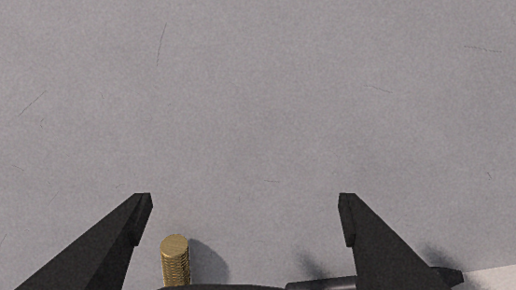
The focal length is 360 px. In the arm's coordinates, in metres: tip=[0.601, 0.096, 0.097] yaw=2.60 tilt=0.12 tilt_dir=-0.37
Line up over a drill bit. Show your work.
Drill bit: pixel (351, 288)
Going straight down, the gripper lands at: (261, 132)
Gap right in the picture: about 0.051 m
Gap up in the picture: about -0.096 m
Picture right, in the arm's axes = (cos(yaw), sin(yaw)) = (cos(2.60), sin(2.60)) = (-0.857, 0.516)
Picture up, in the arm's axes = (-sin(yaw), cos(yaw)) = (-0.516, -0.857)
Move = gap right * picture right + gap up * picture up = 0.051 * (-0.857, 0.516) + (-0.096) * (-0.516, -0.857) = (0.006, 0.109) m
New position = tip + move = (0.601, 0.096) + (0.006, 0.109) = (0.607, 0.205) m
Length of the move = sqrt(0.006^2 + 0.109^2) = 0.109 m
Lined up before the move (within 0.02 m)? 0.109 >= 0.02, so no
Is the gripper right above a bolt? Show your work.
Bolt: pixel (174, 260)
Going straight down, the gripper lands at: (261, 132)
Gap right in the picture: about -0.047 m
Gap up in the picture: about -0.076 m
Picture right, in the arm's axes = (cos(yaw), sin(yaw)) = (cos(2.60), sin(2.60)) = (-0.857, 0.516)
Picture up, in the arm's axes = (-sin(yaw), cos(yaw)) = (-0.516, -0.857)
Move = gap right * picture right + gap up * picture up = -0.047 * (-0.857, 0.516) + (-0.076) * (-0.516, -0.857) = (0.079, 0.041) m
New position = tip + move = (0.601, 0.096) + (0.079, 0.041) = (0.680, 0.137) m
Length of the move = sqrt(0.079^2 + 0.041^2) = 0.089 m
Lined up (within 0.02 m)? 0.089 >= 0.02, so no
